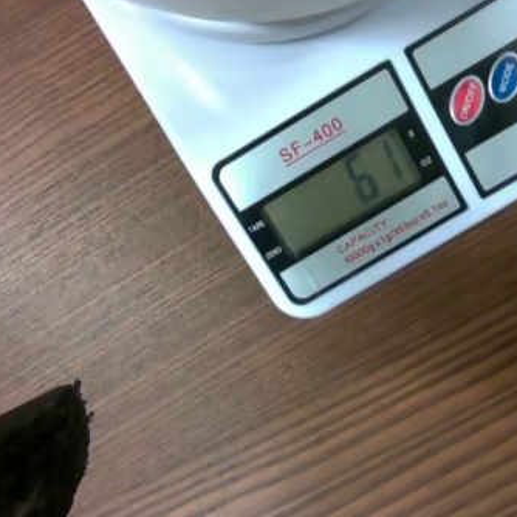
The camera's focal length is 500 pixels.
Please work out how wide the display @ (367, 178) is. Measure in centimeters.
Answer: Approximately 2.1 cm
